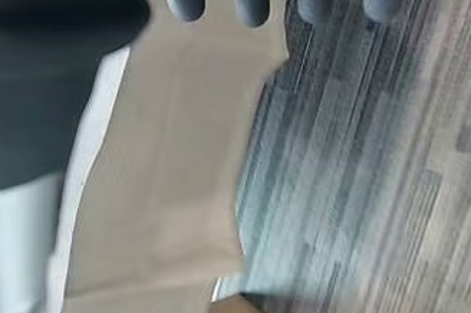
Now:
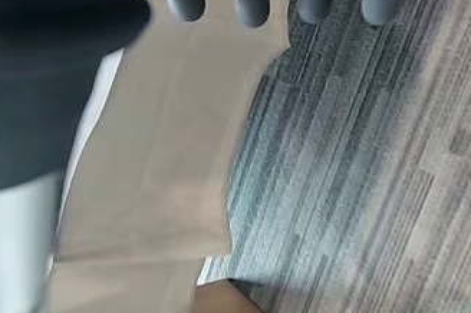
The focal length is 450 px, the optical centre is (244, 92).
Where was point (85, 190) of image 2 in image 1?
[92, 219]
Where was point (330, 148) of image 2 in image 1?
[335, 153]
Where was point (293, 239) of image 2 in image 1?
[303, 247]
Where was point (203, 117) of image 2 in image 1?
[206, 134]
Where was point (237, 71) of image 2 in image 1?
[238, 85]
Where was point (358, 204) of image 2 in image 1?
[367, 209]
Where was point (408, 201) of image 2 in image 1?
[418, 203]
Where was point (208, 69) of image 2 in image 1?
[209, 86]
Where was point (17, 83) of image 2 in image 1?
on the gripper
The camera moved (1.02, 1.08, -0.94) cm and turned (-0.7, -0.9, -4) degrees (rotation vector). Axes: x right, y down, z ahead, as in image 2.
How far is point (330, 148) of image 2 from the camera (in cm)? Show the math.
Same point in image 1: (335, 153)
Lens distortion: small
Without the rotation = (335, 153) rotated by (0.7, 0.9, 4) degrees = (338, 154)
Disparity in x = 338 − 330 = 8 px, too small to triangulate
Estimated depth ≈ 78.4 cm
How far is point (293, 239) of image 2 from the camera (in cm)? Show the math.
Same point in image 1: (303, 247)
Lens distortion: small
Without the rotation = (303, 247) rotated by (0.7, 0.9, 4) degrees = (299, 245)
Disparity in x = 299 − 293 = 6 px, too small to triangulate
Estimated depth ≈ 81.9 cm
